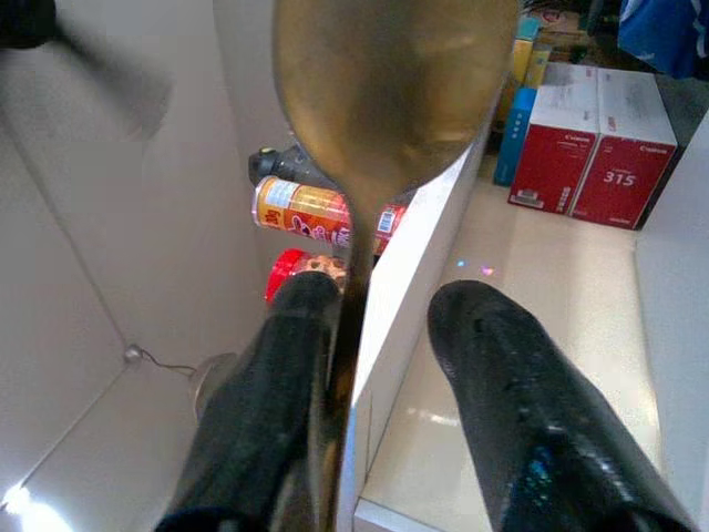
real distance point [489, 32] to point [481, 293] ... 2.3 in
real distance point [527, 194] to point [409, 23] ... 29.4 in
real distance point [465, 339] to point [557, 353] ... 0.7 in
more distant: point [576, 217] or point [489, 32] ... point [576, 217]
